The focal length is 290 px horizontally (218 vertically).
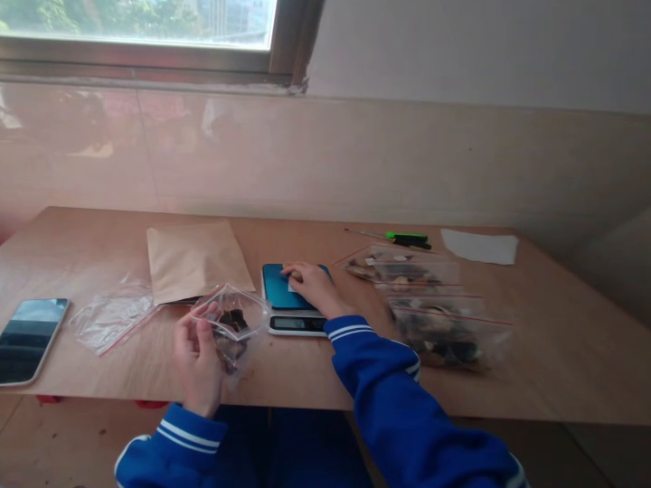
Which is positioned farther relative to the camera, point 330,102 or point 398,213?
point 398,213

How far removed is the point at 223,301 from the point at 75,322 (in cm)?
24.4

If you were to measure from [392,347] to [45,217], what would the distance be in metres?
0.814

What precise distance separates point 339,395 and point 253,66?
704mm

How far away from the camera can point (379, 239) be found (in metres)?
0.759

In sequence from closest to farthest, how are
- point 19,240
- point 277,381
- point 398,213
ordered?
1. point 277,381
2. point 19,240
3. point 398,213

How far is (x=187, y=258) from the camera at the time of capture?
49.6 cm

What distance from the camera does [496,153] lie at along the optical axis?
0.729 meters

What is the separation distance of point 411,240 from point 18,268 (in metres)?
0.848

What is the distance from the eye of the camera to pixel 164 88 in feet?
1.462

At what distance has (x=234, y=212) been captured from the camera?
0.709 meters

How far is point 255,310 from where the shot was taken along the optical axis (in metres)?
0.393

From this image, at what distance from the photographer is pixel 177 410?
28.4 cm

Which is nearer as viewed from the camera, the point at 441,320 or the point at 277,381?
the point at 277,381

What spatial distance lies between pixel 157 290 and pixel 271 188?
0.404 meters

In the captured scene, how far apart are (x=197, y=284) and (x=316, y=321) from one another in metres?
0.213

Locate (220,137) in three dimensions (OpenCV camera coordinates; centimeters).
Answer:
(-22.4, -30.9, 57.6)

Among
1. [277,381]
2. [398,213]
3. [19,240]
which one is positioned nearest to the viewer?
[277,381]

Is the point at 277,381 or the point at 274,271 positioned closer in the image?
the point at 277,381

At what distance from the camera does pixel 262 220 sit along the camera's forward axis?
76.5cm

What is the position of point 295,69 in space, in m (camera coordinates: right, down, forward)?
(-0.051, -0.401, 0.483)

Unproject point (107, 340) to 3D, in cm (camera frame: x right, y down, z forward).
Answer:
(-32.2, 19.8, 37.3)

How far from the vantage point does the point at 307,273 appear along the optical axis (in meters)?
0.476
